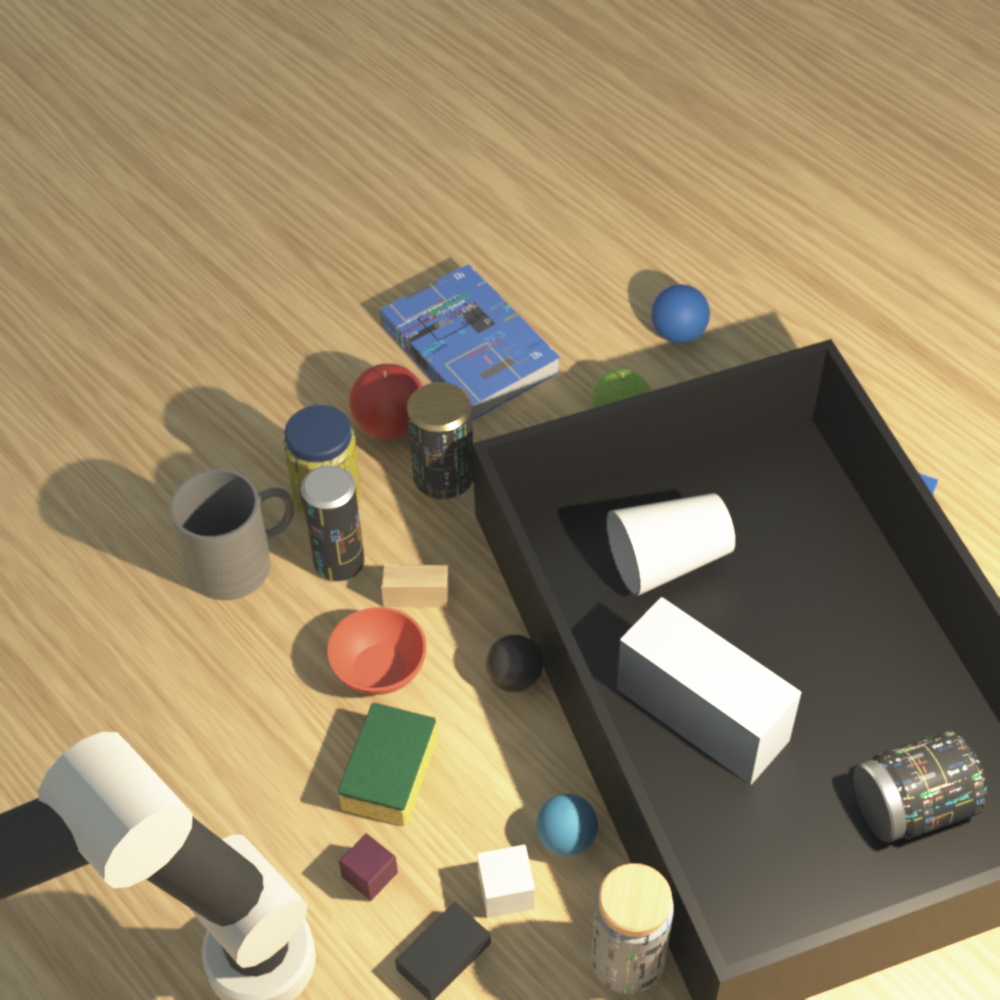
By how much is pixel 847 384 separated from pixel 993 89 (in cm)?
66.8

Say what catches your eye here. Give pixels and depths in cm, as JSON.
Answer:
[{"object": "ball", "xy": [567, 824], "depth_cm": 158.6}, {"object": "jar", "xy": [920, 787], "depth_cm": 157.4}]

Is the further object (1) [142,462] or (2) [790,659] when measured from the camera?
(1) [142,462]

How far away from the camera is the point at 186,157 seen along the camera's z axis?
220.8 centimetres

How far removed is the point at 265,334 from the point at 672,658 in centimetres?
66.6

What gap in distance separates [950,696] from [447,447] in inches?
21.95

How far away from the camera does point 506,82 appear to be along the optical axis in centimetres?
228.6

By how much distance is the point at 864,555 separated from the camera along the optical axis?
5.981 feet

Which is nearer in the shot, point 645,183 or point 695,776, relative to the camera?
point 695,776

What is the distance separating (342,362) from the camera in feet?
6.552

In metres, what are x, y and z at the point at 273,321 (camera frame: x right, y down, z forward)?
(-0.262, -0.206, 2.037)

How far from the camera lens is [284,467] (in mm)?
1907

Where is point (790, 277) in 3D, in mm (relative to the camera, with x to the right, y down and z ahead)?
(341, -261, 2069)

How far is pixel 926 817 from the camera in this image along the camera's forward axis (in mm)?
1578

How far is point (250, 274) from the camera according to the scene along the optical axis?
208.3cm

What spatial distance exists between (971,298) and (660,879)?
0.899 metres

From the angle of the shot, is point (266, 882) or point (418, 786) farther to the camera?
point (418, 786)

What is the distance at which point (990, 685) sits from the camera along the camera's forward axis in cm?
169.7
